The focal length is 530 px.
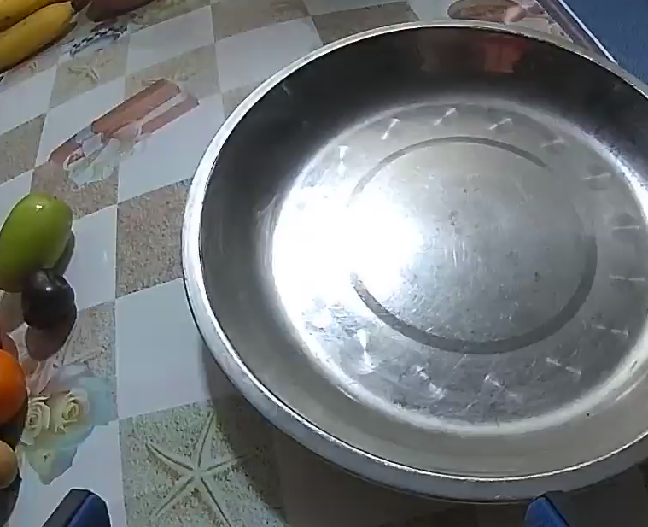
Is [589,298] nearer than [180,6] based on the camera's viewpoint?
Yes

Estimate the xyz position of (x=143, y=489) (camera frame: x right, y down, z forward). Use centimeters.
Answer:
(-7.2, 8.8, 18.6)

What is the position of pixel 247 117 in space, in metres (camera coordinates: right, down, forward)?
(-0.036, -0.070, 0.241)

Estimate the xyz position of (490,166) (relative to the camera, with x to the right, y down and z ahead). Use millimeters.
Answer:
(80, -49, 242)

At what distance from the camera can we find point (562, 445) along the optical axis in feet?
0.511

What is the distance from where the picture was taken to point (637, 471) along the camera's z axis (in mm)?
157

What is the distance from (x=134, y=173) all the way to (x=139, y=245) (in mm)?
53

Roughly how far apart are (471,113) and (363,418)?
17.0cm

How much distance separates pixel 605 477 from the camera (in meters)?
0.134

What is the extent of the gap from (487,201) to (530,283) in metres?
0.046

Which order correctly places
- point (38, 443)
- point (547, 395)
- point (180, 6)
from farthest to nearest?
point (180, 6)
point (38, 443)
point (547, 395)

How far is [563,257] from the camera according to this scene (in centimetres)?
21.0

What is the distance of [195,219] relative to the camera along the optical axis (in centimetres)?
21.1

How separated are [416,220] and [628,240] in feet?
0.324

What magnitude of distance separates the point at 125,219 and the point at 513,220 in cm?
19.4

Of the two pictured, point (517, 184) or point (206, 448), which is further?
point (517, 184)

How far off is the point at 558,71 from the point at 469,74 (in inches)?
1.90

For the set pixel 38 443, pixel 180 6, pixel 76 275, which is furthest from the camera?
pixel 180 6

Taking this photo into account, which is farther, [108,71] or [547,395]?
[108,71]

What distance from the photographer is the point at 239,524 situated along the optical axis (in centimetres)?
17.3

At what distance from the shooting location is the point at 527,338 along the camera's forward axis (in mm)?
194

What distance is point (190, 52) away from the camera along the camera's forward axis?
33.4 centimetres

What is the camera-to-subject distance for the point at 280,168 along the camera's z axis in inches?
9.87
